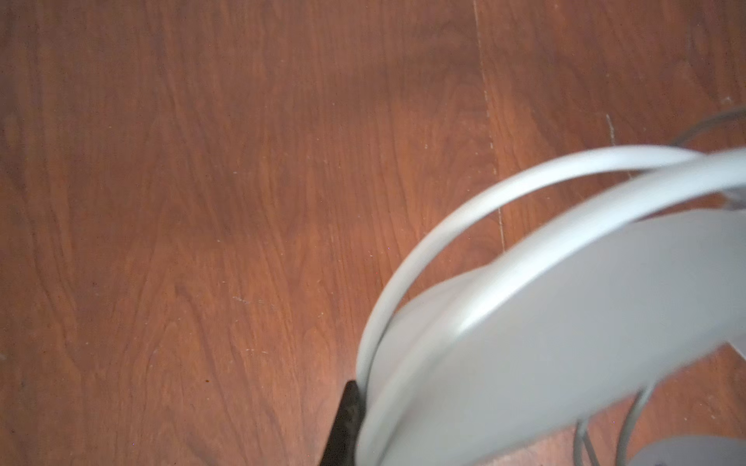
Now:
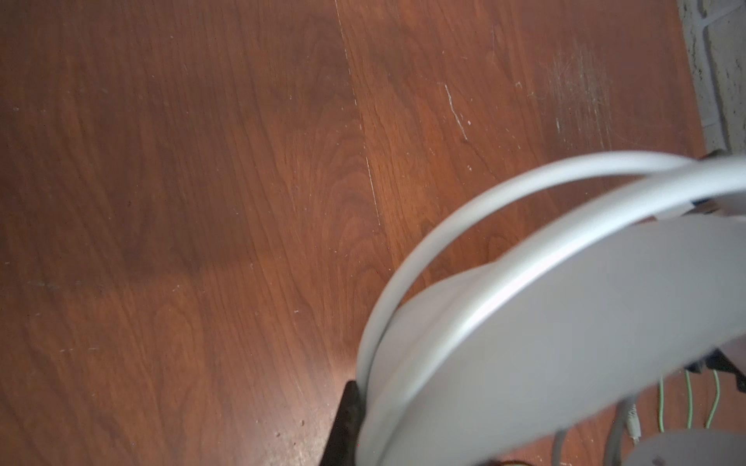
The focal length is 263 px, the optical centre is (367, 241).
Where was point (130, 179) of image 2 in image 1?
[298, 222]
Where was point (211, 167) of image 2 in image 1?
[355, 213]
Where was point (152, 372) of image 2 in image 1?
[301, 380]
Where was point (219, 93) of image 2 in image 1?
[366, 147]
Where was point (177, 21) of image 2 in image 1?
[339, 88]
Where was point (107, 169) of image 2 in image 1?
[284, 215]
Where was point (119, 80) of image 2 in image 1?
[297, 143]
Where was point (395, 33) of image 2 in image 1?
[545, 63]
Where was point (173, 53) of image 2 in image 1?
[334, 116]
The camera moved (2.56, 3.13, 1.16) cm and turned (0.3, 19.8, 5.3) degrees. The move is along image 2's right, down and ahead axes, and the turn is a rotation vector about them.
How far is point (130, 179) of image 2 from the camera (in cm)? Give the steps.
Match in image 1: (298, 222)
Lens distortion: small
Without the rotation = (298, 222) rotated by (-0.3, -19.8, -5.3) degrees = (185, 233)
Parallax in x = 185 - 130 = 55 px
Pixels from centre = 185 - 367 = -182 px
Depth = (focal length × move right - pixels from centre × move ahead) / parallax = (263 × 2.56 - (-182) × 1.16) / 55 = (673.28 - (-211.12)) / 55 = 884.4 / 55 = 16.1 cm
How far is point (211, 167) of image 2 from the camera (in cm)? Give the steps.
Match in image 1: (355, 213)
Lens distortion: small
Without the rotation = (355, 213) rotated by (-0.3, -19.8, -5.3) degrees = (256, 218)
Parallax in y = 218 - 167 = 51 px
Pixels from centre = 218 - 241 = -23 px
Depth = (focal length × move down - pixels from centre × move ahead) / parallax = (263 × 3.13 - (-23) × 1.16) / 51 = (823.19 - (-26.68)) / 51 = 849.87 / 51 = 16.7 cm
